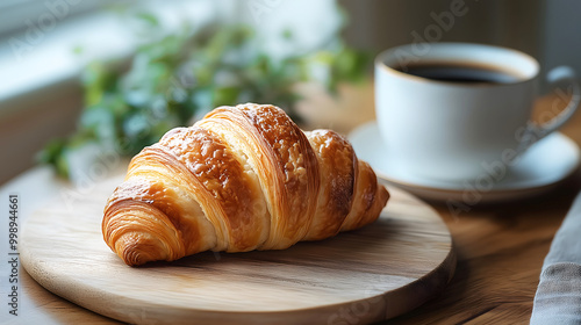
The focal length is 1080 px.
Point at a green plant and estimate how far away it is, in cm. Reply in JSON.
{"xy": [191, 85], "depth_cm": 71.6}
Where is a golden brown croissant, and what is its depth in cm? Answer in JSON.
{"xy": [239, 189], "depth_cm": 51.5}
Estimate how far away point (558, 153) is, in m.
0.670
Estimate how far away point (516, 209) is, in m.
0.624
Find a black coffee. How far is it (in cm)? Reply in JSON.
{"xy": [459, 73], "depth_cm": 66.6}
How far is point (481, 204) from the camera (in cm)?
62.0
